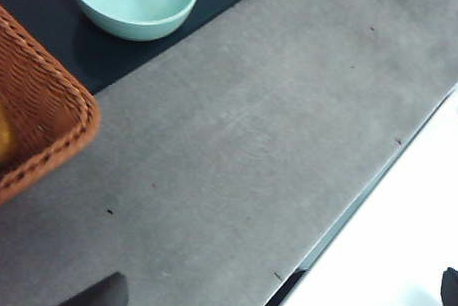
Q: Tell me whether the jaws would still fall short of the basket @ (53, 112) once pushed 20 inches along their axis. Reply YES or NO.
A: NO
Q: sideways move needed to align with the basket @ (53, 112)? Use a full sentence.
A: Seen from the wrist camera, the basket @ (53, 112) is offset from the fingertips by 193 millimeters left.
